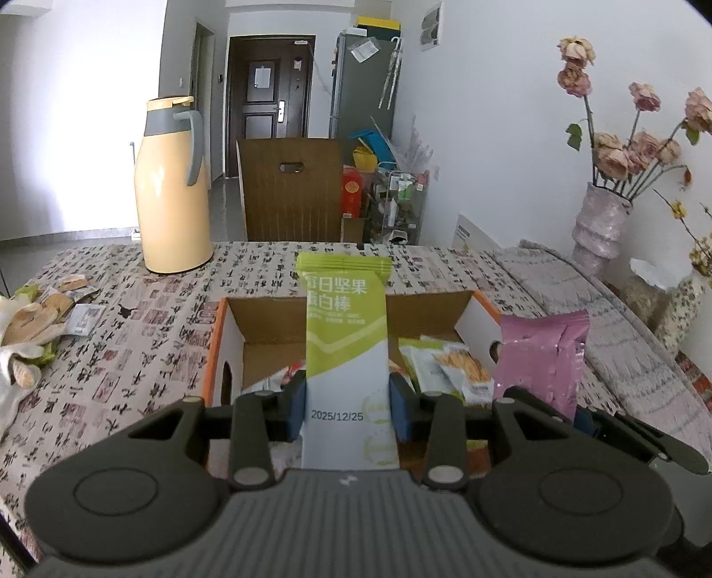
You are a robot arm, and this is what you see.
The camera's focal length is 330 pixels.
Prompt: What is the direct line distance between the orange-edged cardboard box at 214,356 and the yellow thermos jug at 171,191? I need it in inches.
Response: about 13.3 inches

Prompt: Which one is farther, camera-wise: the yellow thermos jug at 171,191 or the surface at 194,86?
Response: the surface at 194,86

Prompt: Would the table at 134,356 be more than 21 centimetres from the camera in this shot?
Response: yes

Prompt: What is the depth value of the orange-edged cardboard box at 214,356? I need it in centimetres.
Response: about 28.1 centimetres

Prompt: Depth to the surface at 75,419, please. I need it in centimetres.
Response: about 25.3 centimetres

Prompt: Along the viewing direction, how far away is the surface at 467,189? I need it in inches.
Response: about 59.2 inches

